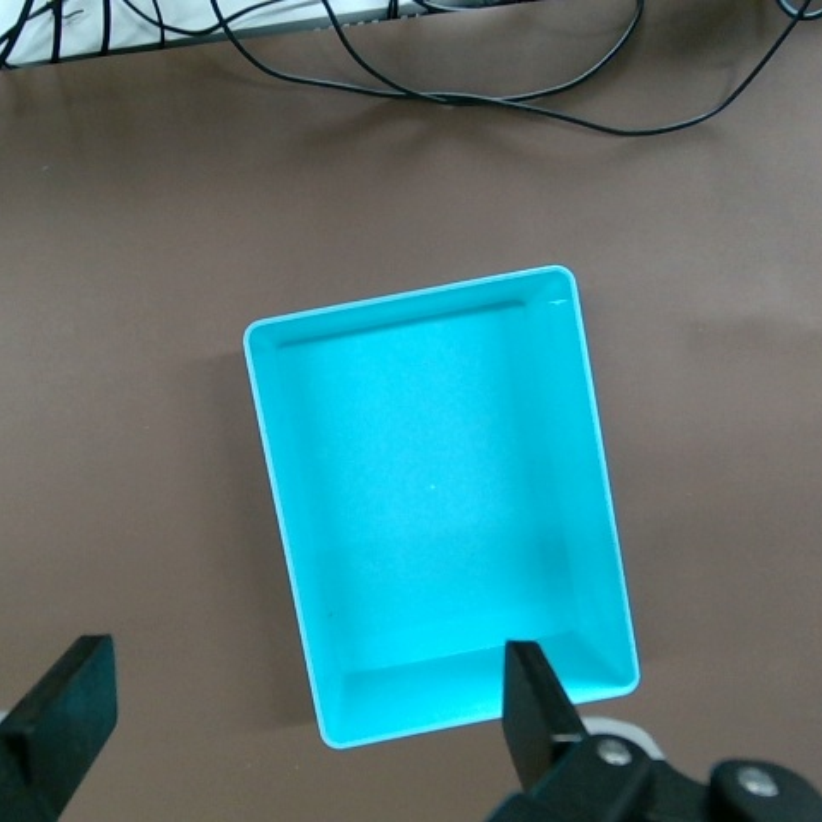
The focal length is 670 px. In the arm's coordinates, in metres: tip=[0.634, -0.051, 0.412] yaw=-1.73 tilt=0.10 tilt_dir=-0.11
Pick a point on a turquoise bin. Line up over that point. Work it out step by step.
Turquoise bin: pixel (428, 418)
Going straight down, the gripper lands at: (344, 473)
Error right in the image ≈ 0.074 m
Error up in the image ≈ 0.046 m
Image right, in the arm's axes = (cos(yaw), sin(yaw)) = (cos(-1.73), sin(-1.73)) = (-0.159, -0.987)
Image up, in the arm's axes = (-sin(yaw), cos(yaw)) = (0.987, -0.159)
Move = error right · image right + error up · image up = 0.074 · (-0.159, -0.987) + 0.046 · (0.987, -0.159) = (0.034, -0.080) m
Goal = tip + move = (0.634, -0.051) + (0.034, -0.080) = (0.668, -0.131) m
Length of the move = √(0.034² + (-0.080)²) = 0.087 m
Lined up to begin with (within 0.02 m)? 0.087 ≥ 0.02, so no
